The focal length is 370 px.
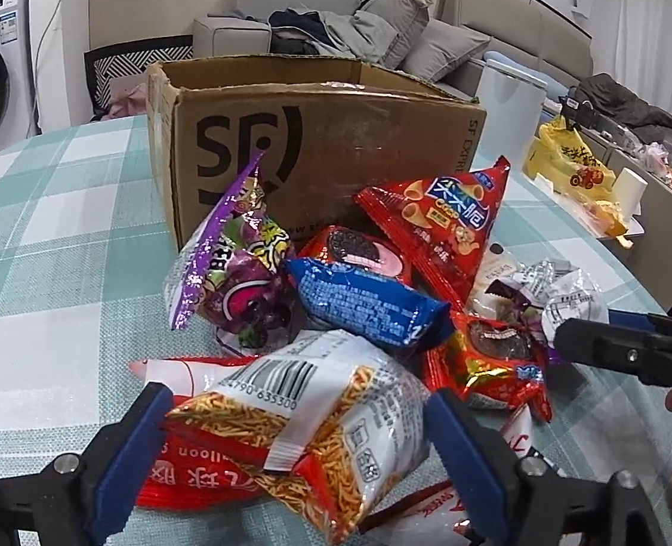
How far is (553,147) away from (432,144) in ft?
3.123

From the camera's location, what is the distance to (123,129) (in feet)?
1.631

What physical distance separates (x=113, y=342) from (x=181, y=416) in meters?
0.133

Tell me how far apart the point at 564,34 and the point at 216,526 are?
4.547 m

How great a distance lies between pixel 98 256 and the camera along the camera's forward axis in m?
0.272

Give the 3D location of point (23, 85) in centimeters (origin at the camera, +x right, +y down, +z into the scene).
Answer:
(-152.3, -98.9, 114.9)

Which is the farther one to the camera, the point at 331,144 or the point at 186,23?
the point at 186,23

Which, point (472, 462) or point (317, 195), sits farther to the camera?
point (317, 195)

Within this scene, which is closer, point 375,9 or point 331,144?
point 331,144

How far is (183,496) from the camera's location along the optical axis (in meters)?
0.136

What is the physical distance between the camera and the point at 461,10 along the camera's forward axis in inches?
88.50

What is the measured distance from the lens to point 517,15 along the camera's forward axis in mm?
2426

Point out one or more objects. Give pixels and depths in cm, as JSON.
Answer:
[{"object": "blue packet", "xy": [364, 304], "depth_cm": 18.7}, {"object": "purple packet", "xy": [233, 262], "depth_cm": 18.6}, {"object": "sofa", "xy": [232, 36], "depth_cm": 123.9}, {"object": "checked tablecloth", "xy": [12, 250], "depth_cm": 25.4}, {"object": "yellow bag", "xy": [573, 167], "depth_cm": 92.1}, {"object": "open cardboard box", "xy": [328, 149], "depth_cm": 24.1}]

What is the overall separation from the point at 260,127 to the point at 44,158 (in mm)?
444

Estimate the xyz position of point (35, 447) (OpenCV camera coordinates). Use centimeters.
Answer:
(-17.3, 10.1, 14.1)

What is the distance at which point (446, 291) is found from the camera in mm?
271

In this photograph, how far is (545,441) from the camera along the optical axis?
21.1 centimetres

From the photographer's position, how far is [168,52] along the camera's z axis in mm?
1865
